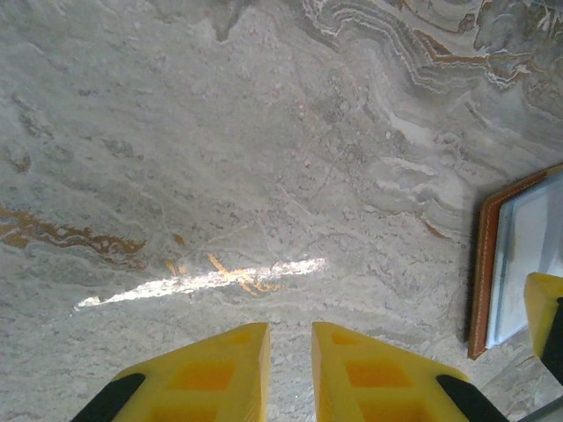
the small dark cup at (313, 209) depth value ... not in this picture
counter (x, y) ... (221, 132)
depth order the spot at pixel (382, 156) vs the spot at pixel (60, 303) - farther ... the spot at pixel (382, 156)
